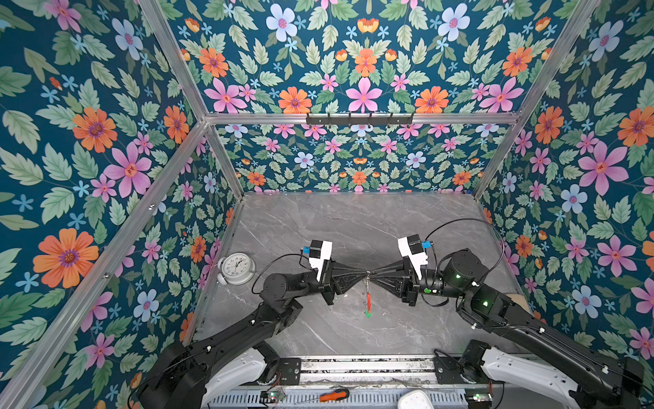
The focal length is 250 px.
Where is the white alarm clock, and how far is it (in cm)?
(234, 269), 92.7 cm
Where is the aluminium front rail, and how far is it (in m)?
(400, 372), 0.763 m
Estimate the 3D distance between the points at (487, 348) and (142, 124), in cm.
111.7
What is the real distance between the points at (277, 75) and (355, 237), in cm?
66.6
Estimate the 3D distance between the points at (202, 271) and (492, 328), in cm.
98.2
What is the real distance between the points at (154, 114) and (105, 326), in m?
0.578
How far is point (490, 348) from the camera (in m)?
0.651
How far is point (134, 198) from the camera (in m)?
0.668
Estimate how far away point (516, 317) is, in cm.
48.6
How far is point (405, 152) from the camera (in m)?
1.097
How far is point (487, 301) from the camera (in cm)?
51.0
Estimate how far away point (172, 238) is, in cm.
81.7
